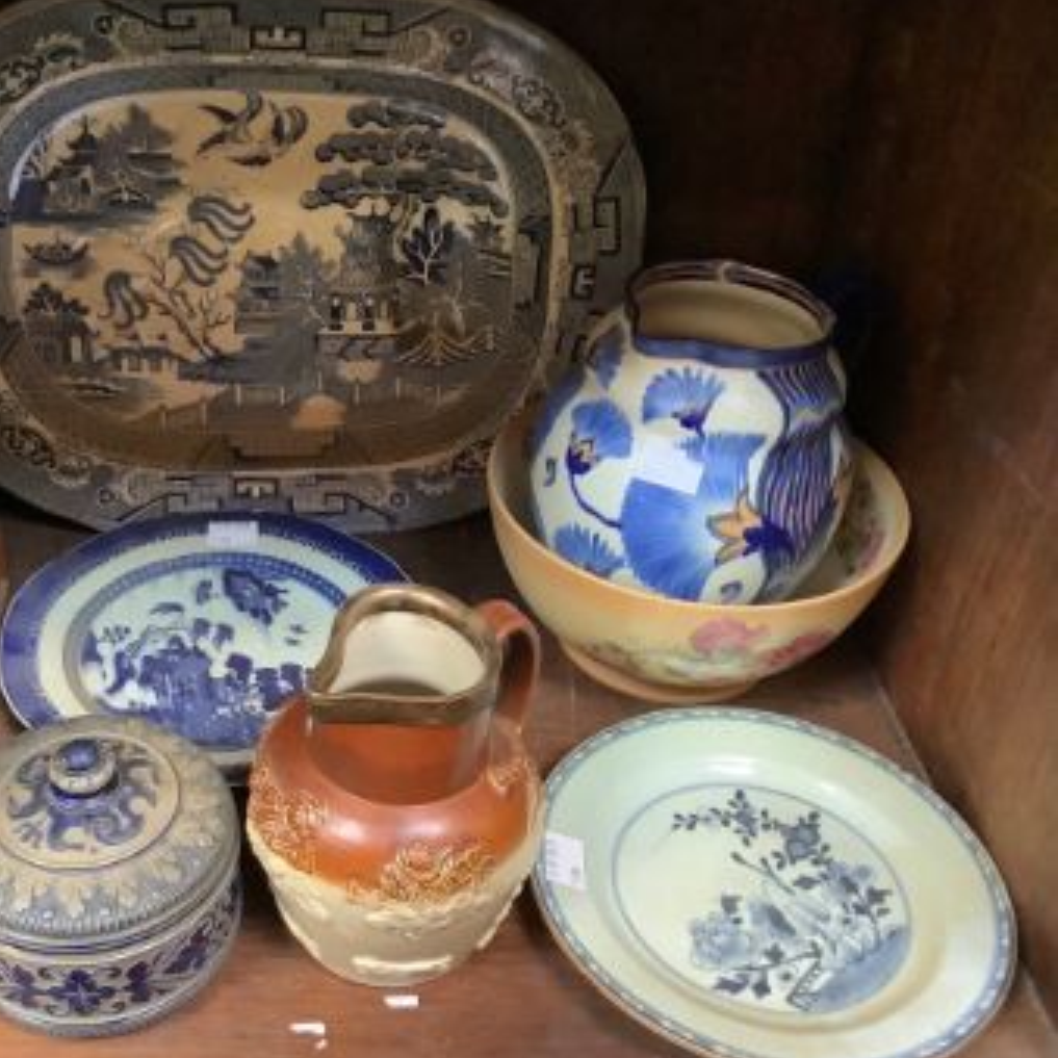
Depth to the large willow pattern meat platter, please.
a: 65.7 cm b: 120.8 cm
b: 120.8 cm
Depth to the blue and white willow plate near (772, 897), please.
a: 108.2 cm b: 66.5 cm
a: 108.2 cm
Depth to the stoneware jug near (404, 784), please.
a: 96.9 cm b: 154.8 cm
a: 96.9 cm
Depth to the spot at (1031, 269), please.
a: 35.3 cm b: 50.4 cm c: 72.0 cm d: 102.8 cm
d: 102.8 cm
